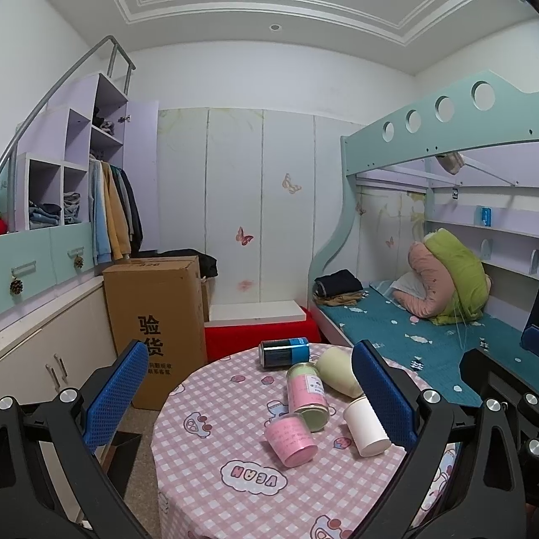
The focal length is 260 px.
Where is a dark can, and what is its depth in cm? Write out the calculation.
Location: (276, 353)
Opposite edges: (259, 355), (309, 351)
Size in pixels = sqrt((309 - 259)^2 + (355 - 351)^2) = 50 px
Physical size ≈ 11.4 cm
Depth = focal length * physical size / size in pixels = 260 * 11.4 / 50 = 59.3 cm
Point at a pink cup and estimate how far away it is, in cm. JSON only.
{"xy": [287, 435], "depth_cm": 31.1}
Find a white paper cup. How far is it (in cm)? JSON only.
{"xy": [371, 440], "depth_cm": 28.1}
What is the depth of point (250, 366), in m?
0.59
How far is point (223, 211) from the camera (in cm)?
177.1
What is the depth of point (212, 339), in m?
1.54
